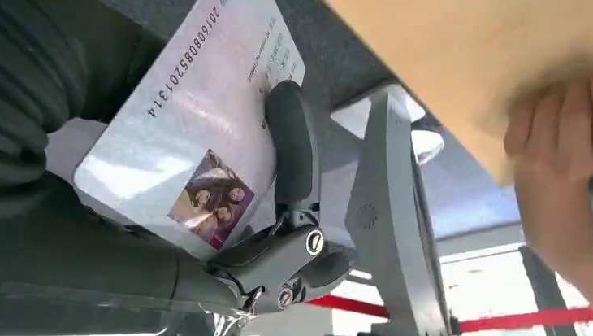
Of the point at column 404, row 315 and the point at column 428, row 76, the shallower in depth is the point at column 428, row 76.
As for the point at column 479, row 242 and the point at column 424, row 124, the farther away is the point at column 479, row 242.
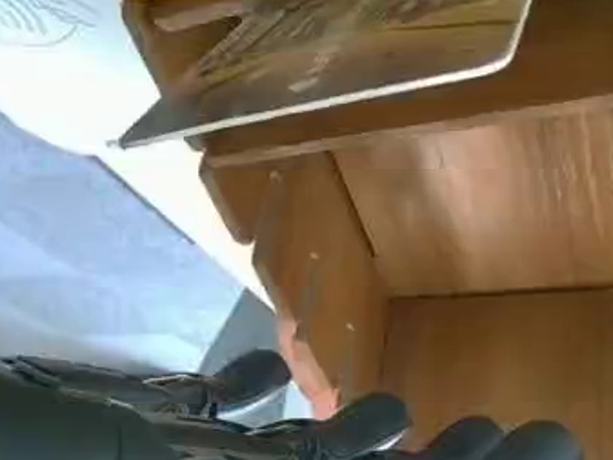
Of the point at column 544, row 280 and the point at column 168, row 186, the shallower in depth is the point at column 544, row 280.
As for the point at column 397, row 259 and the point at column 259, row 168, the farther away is the point at column 397, row 259.
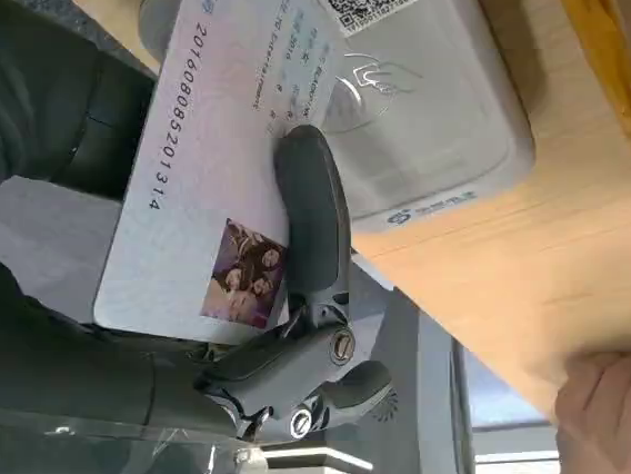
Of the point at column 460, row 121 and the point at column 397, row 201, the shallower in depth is the point at column 460, row 121.
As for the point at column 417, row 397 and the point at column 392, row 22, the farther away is the point at column 417, row 397.
